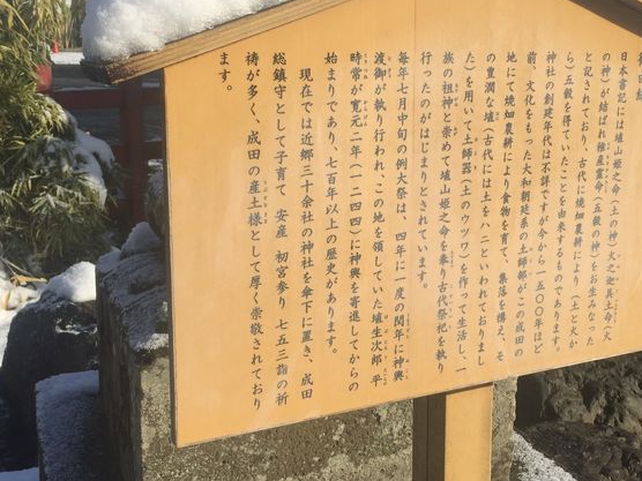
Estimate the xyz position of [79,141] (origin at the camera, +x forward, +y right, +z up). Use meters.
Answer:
(6.50, -1.66, 0.69)

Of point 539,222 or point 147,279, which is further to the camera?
point 147,279

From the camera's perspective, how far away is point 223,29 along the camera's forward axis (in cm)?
128

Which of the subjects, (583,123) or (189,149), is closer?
(189,149)

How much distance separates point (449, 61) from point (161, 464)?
3.70 ft

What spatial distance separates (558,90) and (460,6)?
0.79ft

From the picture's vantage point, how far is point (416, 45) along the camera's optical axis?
1.42 meters

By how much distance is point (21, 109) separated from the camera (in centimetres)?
619

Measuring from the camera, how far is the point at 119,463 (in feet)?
7.90

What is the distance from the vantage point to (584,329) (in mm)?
1675

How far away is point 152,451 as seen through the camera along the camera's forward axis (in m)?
2.04

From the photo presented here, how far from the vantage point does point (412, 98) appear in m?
1.43

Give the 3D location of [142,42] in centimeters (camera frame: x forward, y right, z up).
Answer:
(127, -24, 27)

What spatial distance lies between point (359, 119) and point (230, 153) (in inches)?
8.2

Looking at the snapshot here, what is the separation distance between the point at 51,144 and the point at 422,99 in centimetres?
522

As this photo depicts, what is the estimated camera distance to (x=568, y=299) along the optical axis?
64.7 inches

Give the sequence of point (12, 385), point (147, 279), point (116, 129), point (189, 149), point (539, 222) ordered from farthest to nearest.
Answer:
point (116, 129), point (12, 385), point (147, 279), point (539, 222), point (189, 149)

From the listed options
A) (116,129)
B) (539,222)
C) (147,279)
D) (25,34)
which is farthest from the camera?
(116,129)

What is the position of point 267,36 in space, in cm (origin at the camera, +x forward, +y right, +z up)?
(134, -8, 30)

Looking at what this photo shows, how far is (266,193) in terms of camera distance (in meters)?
1.38

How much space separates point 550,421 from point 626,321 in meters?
2.62

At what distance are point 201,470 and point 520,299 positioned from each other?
2.89ft

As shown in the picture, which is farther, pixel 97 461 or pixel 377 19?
pixel 97 461
